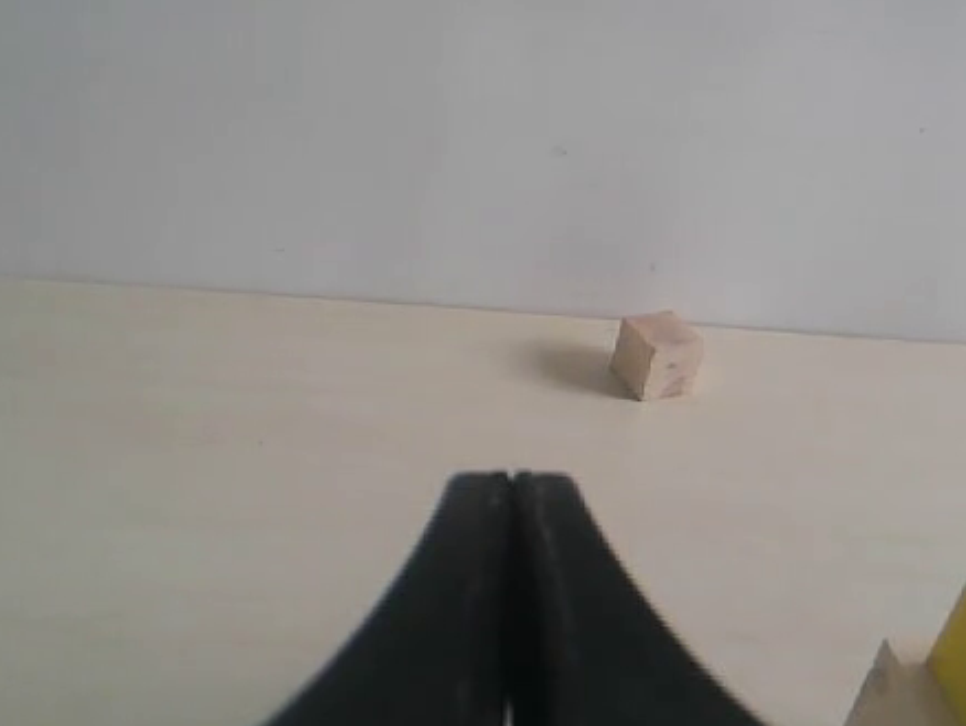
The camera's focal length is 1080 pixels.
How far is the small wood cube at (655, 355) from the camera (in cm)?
68.7
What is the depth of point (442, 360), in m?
0.69
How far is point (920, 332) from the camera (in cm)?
80.7
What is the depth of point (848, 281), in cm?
77.5
